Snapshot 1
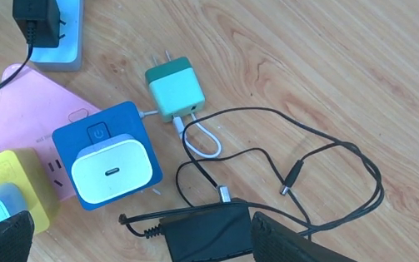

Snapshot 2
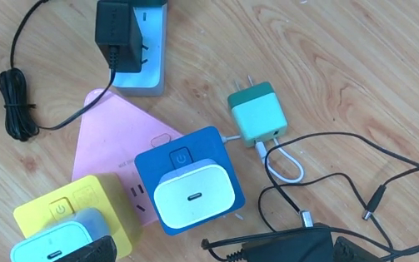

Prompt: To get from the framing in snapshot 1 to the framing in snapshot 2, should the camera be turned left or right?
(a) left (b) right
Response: a

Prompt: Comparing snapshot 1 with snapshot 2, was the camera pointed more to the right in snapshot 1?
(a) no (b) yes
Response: b

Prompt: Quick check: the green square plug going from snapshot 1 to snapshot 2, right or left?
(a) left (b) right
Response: b

